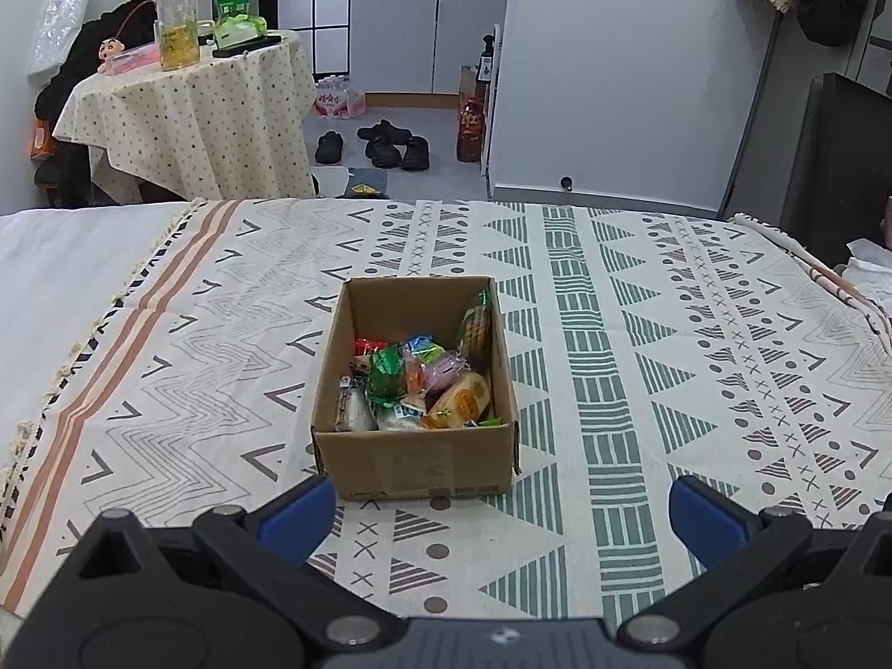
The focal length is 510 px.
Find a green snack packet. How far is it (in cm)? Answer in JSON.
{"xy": [384, 375], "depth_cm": 40.9}
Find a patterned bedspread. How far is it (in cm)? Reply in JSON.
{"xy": [671, 344], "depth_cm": 61.4}
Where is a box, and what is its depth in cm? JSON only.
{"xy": [472, 462], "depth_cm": 38.2}
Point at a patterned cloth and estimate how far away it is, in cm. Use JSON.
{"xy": [212, 130], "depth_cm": 80.5}
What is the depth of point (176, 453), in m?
0.416
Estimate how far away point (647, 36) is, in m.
1.416
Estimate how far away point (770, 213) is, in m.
1.529
